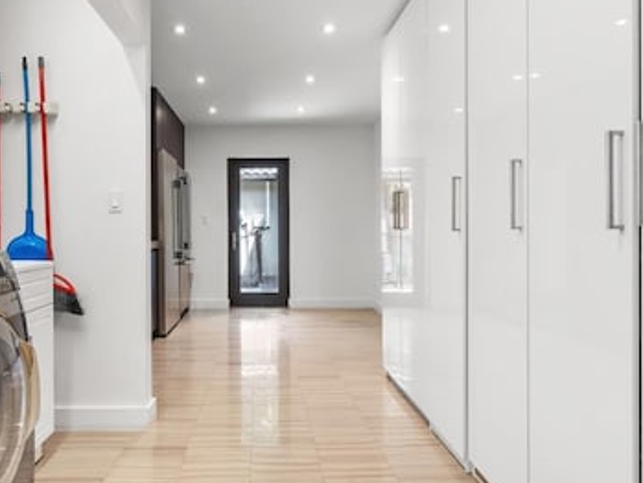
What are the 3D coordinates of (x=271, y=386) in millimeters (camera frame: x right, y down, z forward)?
(-373, 1028, 3850)

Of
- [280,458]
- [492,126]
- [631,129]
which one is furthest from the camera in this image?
[280,458]

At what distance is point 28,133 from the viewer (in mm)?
2697

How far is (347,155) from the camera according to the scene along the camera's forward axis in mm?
7768

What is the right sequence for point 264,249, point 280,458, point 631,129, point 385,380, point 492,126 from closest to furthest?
point 631,129
point 492,126
point 280,458
point 385,380
point 264,249

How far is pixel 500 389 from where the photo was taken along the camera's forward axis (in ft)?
6.97

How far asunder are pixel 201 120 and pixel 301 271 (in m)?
2.54

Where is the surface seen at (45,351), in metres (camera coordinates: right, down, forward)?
(-1.36, 0.54, 2.51)

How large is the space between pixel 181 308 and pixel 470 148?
4.81 meters

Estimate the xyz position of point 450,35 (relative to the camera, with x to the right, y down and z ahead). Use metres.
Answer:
(0.59, -0.96, 2.56)

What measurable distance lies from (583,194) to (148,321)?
7.55ft

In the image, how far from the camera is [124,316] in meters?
2.90

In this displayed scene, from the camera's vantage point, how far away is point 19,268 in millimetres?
2276

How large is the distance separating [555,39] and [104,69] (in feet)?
7.29

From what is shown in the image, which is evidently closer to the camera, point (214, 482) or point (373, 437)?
point (214, 482)

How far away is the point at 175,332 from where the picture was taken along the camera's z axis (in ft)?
18.6

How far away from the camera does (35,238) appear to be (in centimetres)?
266

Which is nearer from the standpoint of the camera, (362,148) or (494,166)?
(494,166)

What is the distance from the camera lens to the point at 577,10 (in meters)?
1.56

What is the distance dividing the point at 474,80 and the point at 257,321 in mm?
4719

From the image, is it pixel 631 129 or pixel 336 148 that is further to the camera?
pixel 336 148

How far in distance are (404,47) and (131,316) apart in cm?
230

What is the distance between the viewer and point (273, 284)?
7.77m
